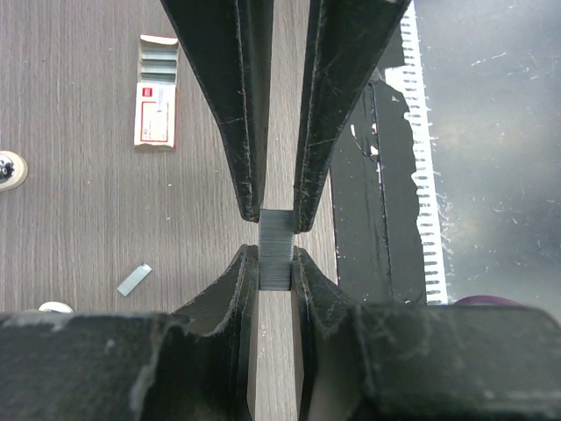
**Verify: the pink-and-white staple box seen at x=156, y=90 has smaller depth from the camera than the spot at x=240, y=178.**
No.

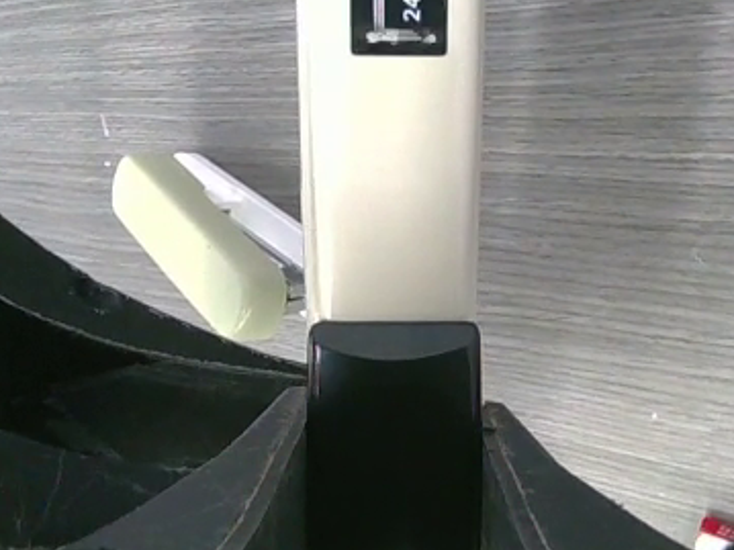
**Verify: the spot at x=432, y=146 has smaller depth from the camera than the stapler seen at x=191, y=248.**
Yes.

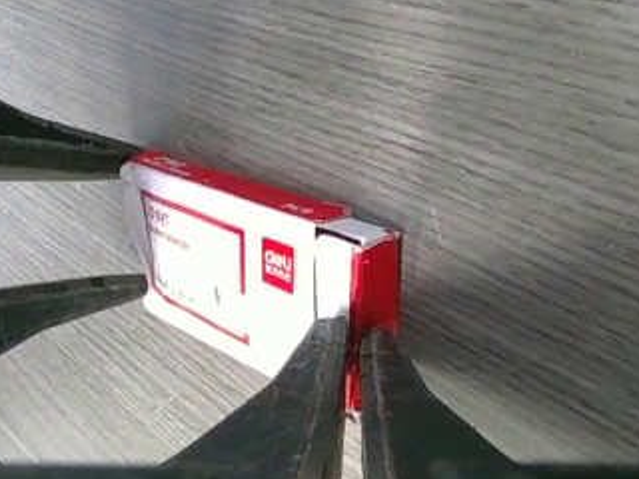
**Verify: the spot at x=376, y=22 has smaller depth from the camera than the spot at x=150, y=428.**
Yes.

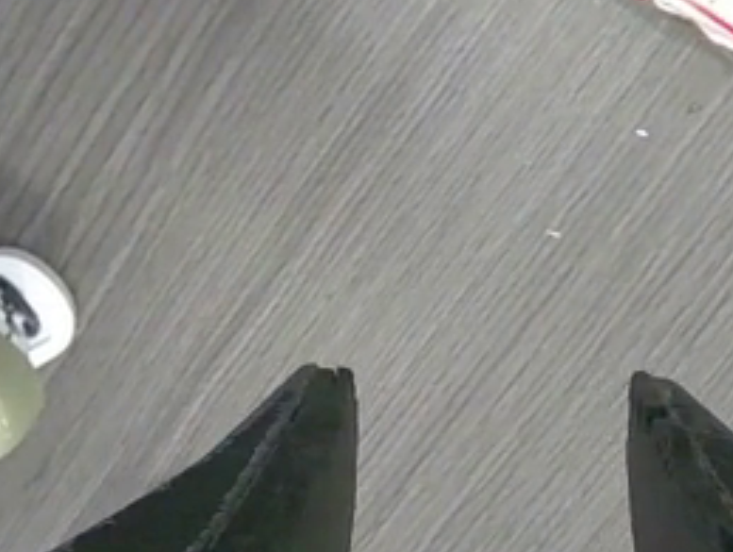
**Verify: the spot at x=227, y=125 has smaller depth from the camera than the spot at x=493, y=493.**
Yes.

